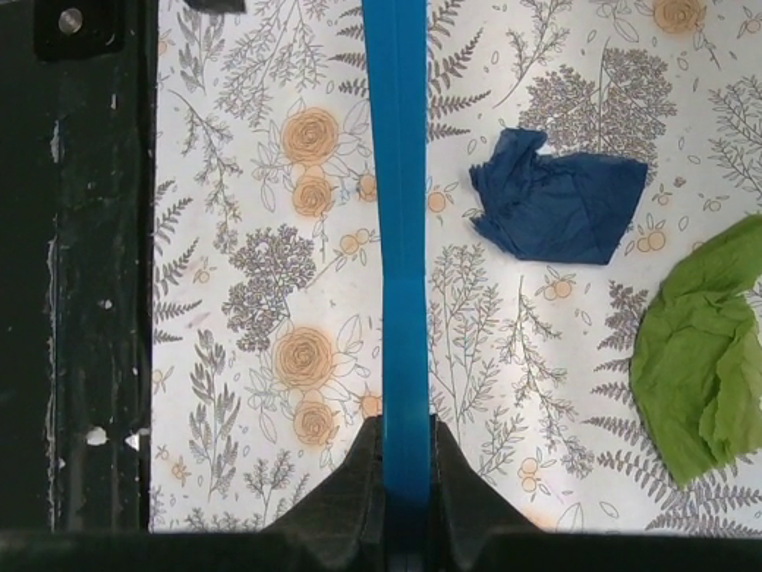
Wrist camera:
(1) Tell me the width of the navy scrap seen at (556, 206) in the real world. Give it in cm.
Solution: 6.4 cm
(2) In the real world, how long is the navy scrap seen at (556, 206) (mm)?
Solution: 95 mm
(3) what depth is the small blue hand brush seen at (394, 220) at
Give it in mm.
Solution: 86 mm
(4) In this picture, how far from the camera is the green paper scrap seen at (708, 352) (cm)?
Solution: 31.0 cm
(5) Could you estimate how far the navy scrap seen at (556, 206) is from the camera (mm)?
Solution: 333 mm
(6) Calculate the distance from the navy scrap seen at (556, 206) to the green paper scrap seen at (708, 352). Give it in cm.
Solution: 11.7 cm
